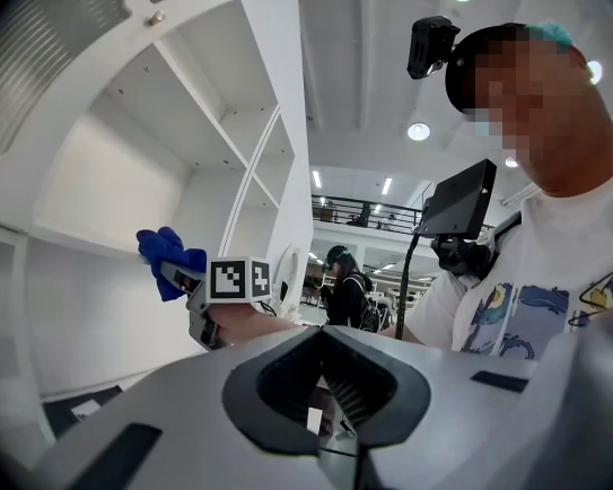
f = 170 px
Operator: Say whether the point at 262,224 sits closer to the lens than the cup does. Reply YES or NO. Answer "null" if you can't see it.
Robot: null
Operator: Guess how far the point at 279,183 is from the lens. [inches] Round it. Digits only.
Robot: 31
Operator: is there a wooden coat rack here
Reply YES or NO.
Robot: NO
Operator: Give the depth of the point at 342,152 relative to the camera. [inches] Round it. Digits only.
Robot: 183
